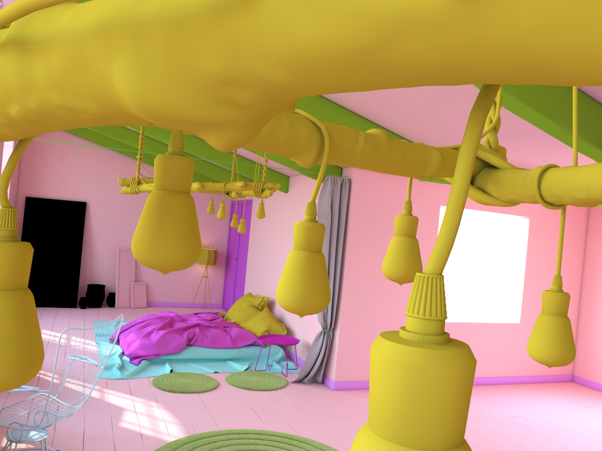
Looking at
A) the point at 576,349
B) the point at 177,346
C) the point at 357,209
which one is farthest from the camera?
the point at 576,349

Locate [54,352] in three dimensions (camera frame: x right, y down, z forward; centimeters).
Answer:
(-347, 171, 734)

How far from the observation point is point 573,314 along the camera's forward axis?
8398 millimetres

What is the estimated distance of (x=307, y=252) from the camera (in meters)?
0.94

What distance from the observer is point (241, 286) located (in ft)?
36.4

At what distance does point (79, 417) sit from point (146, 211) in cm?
515

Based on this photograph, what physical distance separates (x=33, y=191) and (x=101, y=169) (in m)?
1.41

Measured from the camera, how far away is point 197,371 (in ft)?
23.2

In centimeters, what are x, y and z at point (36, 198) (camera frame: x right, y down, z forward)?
(-543, -69, 1071)

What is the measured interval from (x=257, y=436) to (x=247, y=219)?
21.4 ft

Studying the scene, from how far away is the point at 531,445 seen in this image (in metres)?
5.52

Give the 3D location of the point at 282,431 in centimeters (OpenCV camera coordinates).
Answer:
(-19, 202, 527)

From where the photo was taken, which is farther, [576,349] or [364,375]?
[576,349]

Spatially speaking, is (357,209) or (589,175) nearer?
(589,175)

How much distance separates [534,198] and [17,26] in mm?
1092

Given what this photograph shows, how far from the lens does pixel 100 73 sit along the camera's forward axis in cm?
36

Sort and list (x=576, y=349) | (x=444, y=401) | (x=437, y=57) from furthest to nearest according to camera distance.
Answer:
(x=576, y=349) → (x=444, y=401) → (x=437, y=57)

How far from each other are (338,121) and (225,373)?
399cm

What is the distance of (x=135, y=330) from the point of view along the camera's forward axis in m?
7.90

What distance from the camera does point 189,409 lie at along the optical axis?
5626 millimetres

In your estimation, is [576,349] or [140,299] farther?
[140,299]

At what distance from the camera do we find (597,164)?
1026mm

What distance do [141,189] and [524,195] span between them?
5.29 meters
